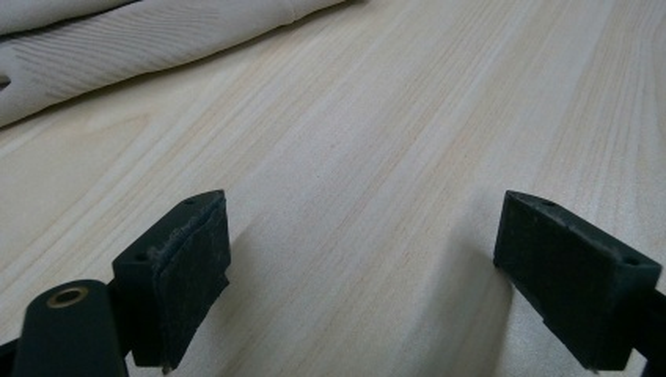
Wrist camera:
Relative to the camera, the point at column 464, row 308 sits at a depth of 100 millimetres.
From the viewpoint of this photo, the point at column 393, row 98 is 135 millimetres away.
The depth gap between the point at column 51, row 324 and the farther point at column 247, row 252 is 55 millimetres.
